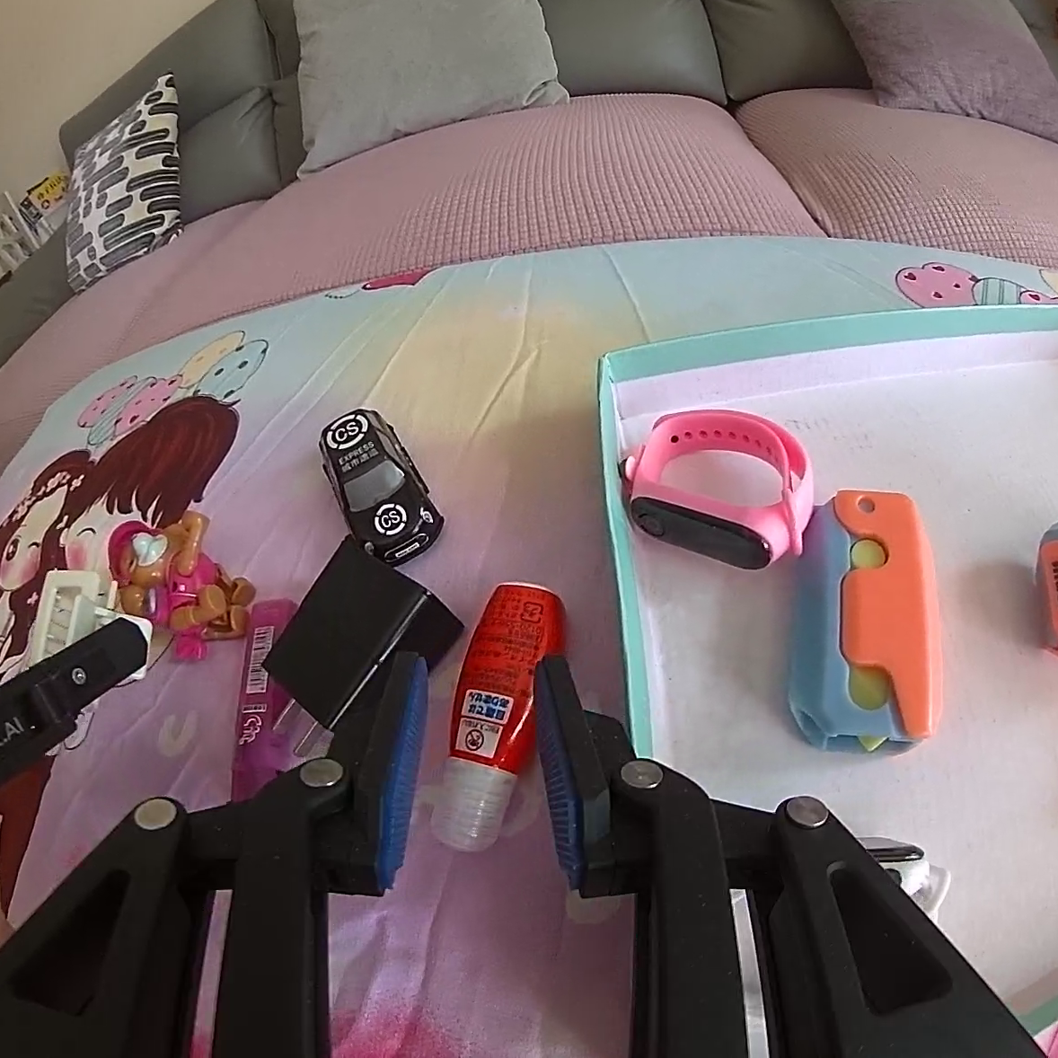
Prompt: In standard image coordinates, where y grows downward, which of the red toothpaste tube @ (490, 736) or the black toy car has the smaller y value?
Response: The black toy car

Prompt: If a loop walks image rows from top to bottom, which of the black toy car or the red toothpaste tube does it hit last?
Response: The red toothpaste tube

